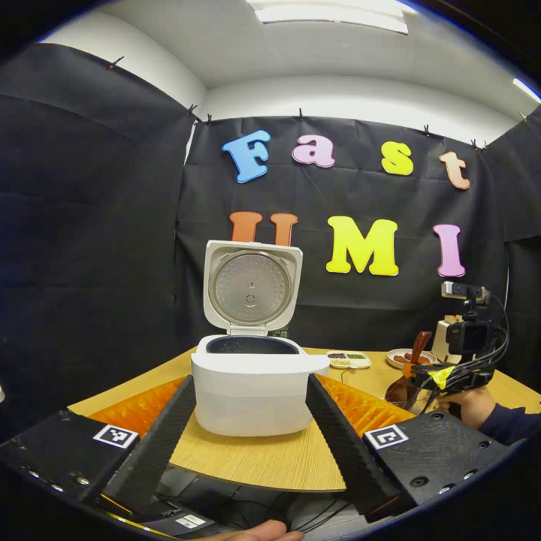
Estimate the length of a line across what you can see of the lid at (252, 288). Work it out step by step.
Real size ≈ 23.4 cm
Edges: (203, 285), (296, 292)
Size in pixels = sqrt((296 - 203)^2 + (292 - 285)^2) = 93 px
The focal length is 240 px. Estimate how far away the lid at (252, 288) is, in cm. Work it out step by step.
Depth = focal length * real size / size in pixels = 240 * 23.4 / 93 = 60.4 cm
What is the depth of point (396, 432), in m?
0.063
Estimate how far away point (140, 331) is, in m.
0.965
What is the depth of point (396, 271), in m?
0.973
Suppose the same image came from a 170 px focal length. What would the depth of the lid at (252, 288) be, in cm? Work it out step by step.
Depth = focal length * real size / size in pixels = 170 * 23.4 / 93 = 42.8 cm
